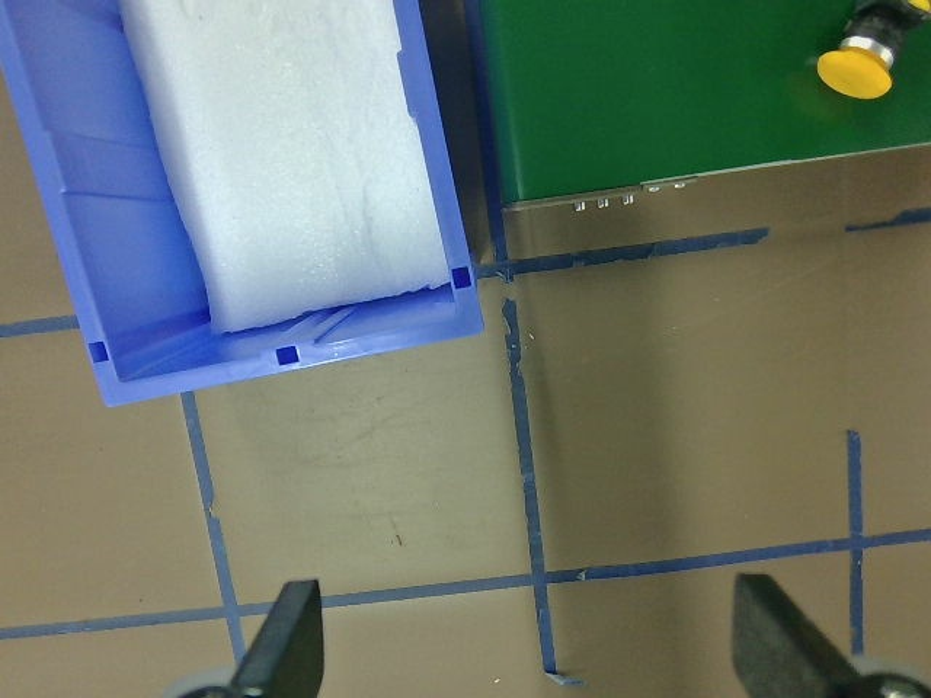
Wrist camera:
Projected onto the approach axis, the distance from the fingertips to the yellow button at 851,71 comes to 8.7 inches.
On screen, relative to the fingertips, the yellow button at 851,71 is higher.
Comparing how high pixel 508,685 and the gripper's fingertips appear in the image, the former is lower.
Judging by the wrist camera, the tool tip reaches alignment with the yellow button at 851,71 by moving up.
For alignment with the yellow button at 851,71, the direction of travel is right.
